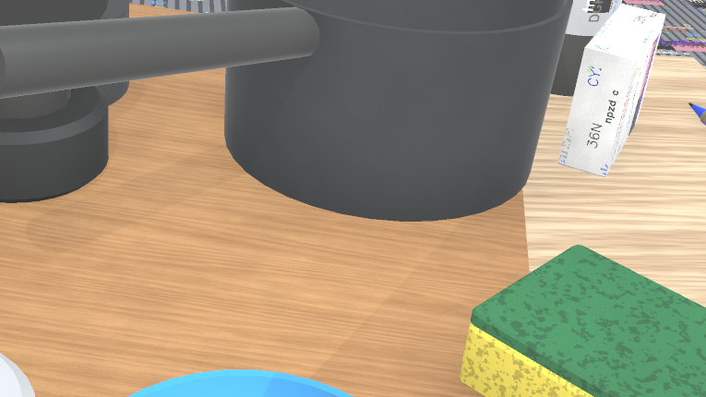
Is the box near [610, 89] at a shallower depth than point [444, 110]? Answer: nope
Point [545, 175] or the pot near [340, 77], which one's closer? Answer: pot near [340, 77]
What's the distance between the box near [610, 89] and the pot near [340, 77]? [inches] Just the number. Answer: 6.2
